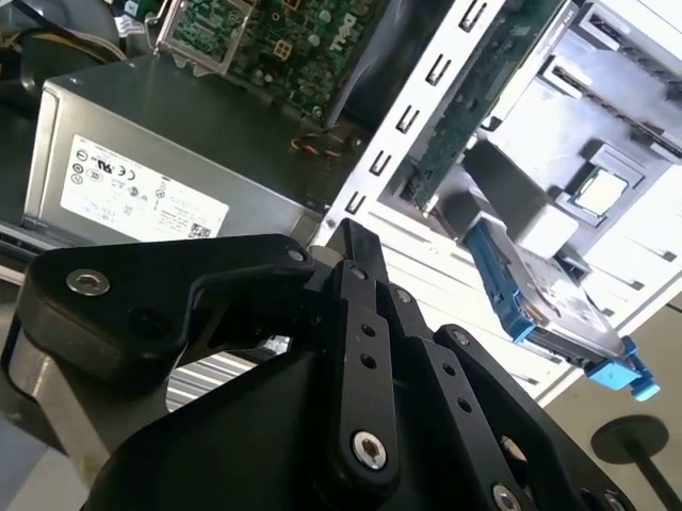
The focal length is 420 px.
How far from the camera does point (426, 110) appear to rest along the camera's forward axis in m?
0.175

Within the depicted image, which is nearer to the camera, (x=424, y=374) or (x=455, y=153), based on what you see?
(x=424, y=374)

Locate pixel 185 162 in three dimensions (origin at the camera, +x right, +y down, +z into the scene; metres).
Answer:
(-0.075, -0.045, 0.204)

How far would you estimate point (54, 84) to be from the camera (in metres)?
0.186

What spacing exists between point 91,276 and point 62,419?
0.024 meters

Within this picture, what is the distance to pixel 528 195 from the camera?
9.99 inches

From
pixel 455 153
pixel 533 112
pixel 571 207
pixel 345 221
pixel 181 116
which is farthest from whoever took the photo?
pixel 571 207

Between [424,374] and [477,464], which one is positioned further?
[424,374]

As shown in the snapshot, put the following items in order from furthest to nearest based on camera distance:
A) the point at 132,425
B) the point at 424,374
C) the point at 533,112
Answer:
the point at 533,112 → the point at 424,374 → the point at 132,425

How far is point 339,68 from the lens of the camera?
1.023ft

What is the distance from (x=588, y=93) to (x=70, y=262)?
356 millimetres

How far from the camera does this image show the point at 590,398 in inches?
67.65

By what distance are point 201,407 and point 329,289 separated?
0.056 metres

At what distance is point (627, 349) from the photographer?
0.977 feet

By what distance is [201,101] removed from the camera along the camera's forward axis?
25.9 centimetres

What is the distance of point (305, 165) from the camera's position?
0.261 m

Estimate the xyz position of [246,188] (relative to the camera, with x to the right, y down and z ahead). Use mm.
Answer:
(-47, -33, 211)

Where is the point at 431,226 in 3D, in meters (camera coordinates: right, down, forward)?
(0.058, -0.018, 0.271)

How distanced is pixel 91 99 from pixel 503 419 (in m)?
0.210

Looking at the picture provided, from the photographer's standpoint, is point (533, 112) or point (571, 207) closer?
point (533, 112)

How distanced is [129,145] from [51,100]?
0.037 meters

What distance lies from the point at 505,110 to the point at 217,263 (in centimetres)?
23.4

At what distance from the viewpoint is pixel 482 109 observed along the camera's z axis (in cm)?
26.9
